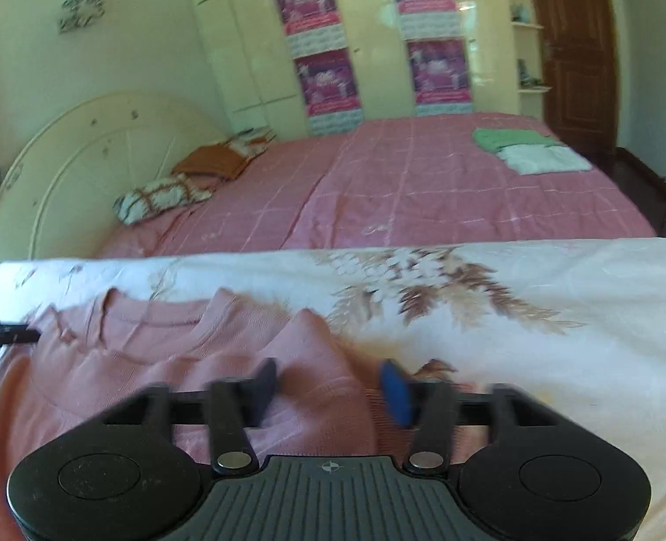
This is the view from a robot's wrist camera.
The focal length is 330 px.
**Question:** depth of the point at <144, 162>
**Answer:** around 1.444 metres

**Question:** Are the camera and the point at <253, 285> less than 0.2 metres apart? Return a boolean.
**Answer:** false

**Question:** Given 2 metres, is the point at <70, 203> nearer the camera than that? Return a boolean.
**Answer:** true

**Question:** Camera-to-point at <533, 412> range?
**Answer:** around 0.068 metres

**Question:** Which object has the greater depth, the point at <516, 252> or the point at <149, 87>?
**Answer:** the point at <149, 87>

